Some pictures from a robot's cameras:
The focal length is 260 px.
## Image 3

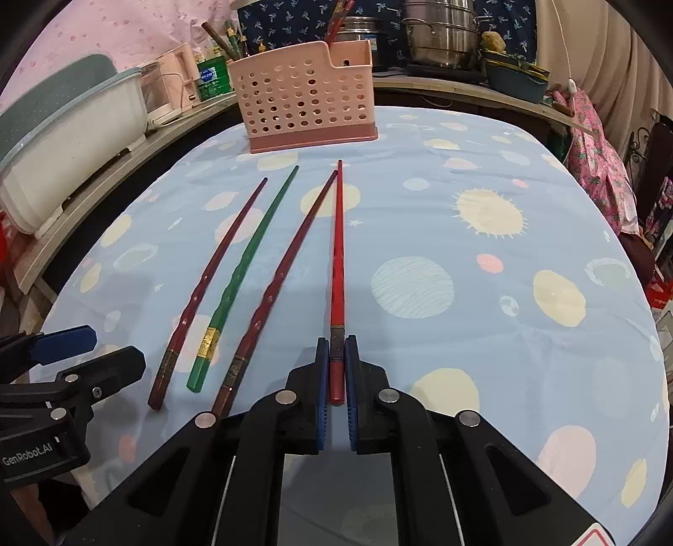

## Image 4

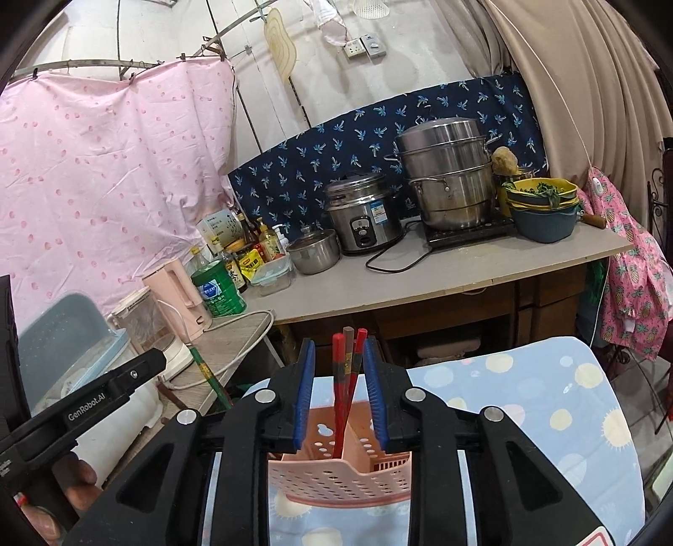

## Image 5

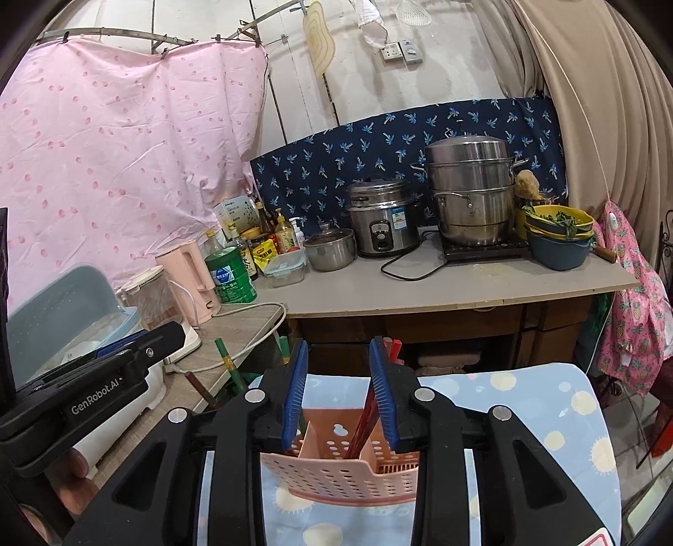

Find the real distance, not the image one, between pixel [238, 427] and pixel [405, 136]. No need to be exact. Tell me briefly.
Roughly 1098 millimetres.

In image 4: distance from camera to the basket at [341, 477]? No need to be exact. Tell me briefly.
Maybe 192 millimetres.

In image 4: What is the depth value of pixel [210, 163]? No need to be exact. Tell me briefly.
The depth is 981 millimetres.

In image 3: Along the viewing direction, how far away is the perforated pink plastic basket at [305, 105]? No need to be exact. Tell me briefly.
It's about 274 millimetres away.

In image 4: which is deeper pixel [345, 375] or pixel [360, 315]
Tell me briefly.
Pixel [360, 315] is deeper.

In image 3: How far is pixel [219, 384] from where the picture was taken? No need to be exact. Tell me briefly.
123 millimetres.

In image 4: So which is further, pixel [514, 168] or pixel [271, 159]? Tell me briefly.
My answer is pixel [271, 159].

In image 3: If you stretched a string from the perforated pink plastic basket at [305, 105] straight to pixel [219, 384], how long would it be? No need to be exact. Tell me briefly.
That's roughly 319 millimetres.

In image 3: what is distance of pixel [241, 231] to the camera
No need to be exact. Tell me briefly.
Depth: 206 millimetres.

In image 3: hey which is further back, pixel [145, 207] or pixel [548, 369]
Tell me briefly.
Pixel [145, 207] is the more distant one.

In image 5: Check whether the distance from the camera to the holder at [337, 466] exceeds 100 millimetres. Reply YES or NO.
YES

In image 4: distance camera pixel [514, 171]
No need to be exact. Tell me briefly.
It's roughly 660 millimetres from the lens.

